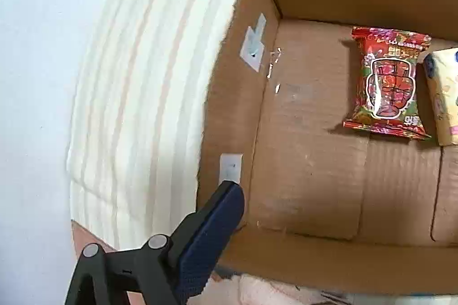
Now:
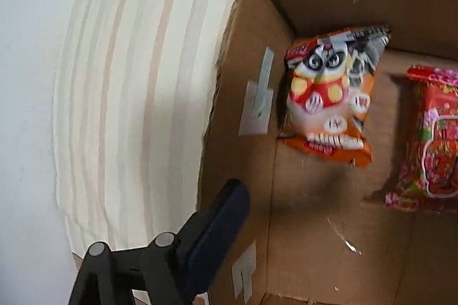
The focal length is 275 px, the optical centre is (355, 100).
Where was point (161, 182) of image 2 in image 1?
[171, 130]
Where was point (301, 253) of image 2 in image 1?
[278, 180]
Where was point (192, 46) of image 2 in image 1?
[208, 28]
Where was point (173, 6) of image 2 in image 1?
[195, 1]
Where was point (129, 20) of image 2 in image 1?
[159, 12]
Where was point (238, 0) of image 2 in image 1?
out of view
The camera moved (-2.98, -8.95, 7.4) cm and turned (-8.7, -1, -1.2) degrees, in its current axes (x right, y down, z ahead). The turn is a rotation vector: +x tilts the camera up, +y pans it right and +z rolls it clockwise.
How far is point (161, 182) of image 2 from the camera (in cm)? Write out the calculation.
In image 1: (171, 130)
Lens distortion: too large to triangulate
Estimated depth ≈ 20.6 cm
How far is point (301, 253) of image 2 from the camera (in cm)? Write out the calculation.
In image 1: (278, 180)
Lens distortion: too large to triangulate
Estimated depth ≈ 20.3 cm
